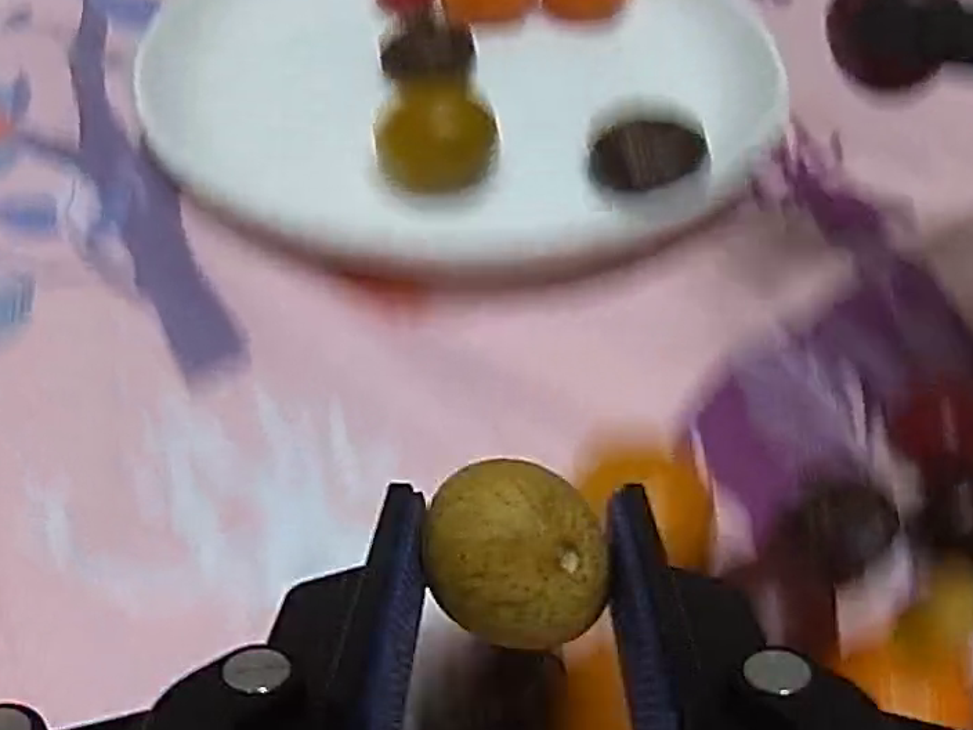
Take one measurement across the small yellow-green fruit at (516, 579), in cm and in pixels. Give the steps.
Actual span ≈ 2.7 cm
Edges: (516, 459), (516, 650)
Span in the image = 650 − 459 = 191 px
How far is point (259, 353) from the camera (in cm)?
24.7
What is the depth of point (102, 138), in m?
0.306
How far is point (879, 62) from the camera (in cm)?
18.9
